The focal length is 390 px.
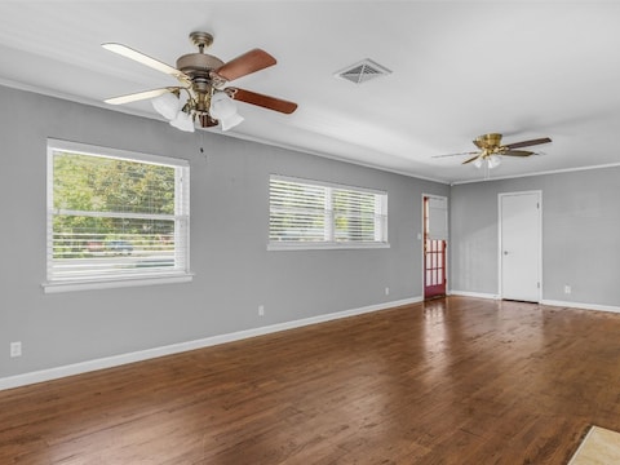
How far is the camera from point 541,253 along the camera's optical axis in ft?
25.3

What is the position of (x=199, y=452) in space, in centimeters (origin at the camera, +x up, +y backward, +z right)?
(-130, -226, -65)

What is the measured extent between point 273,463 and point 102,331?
7.68ft

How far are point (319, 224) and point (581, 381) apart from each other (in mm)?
3628

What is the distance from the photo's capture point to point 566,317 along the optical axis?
6466mm

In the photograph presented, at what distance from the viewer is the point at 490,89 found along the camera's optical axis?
136 inches

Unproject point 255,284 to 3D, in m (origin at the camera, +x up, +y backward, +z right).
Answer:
(-0.68, -4.98, -0.72)

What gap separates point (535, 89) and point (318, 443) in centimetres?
332

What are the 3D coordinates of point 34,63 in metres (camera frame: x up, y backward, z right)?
(1.28, -2.84, -2.10)

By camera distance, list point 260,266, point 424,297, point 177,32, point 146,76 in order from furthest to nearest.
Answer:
point 424,297 > point 260,266 > point 146,76 > point 177,32

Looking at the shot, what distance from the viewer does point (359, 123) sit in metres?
4.39

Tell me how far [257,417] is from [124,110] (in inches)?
124

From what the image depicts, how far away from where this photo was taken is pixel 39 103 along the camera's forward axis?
3.32 metres

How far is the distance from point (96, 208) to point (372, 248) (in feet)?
14.9

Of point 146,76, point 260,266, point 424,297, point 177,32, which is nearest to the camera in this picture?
point 177,32

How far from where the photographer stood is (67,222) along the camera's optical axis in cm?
349

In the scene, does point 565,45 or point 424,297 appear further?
point 424,297

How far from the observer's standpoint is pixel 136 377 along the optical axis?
3427 mm

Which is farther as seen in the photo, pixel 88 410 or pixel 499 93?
pixel 499 93

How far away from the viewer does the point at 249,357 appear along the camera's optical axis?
4.09 m

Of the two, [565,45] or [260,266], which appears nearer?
[565,45]

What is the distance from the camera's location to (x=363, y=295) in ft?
21.8

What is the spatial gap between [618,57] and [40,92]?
15.0 feet
